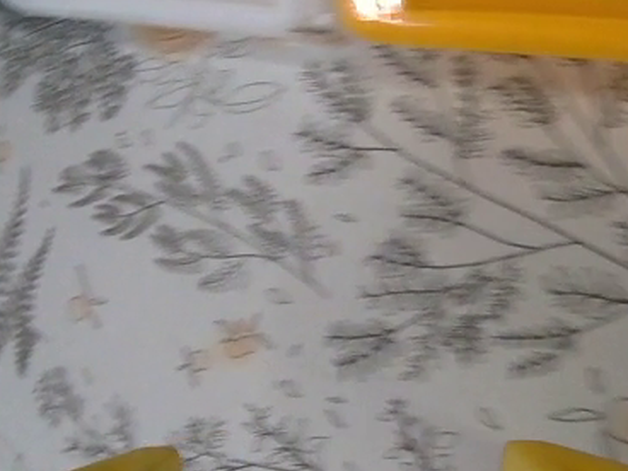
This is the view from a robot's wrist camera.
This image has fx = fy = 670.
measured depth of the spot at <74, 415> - 21 centimetres
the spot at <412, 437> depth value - 15 centimetres
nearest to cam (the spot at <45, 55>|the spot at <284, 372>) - the spot at <284, 372>
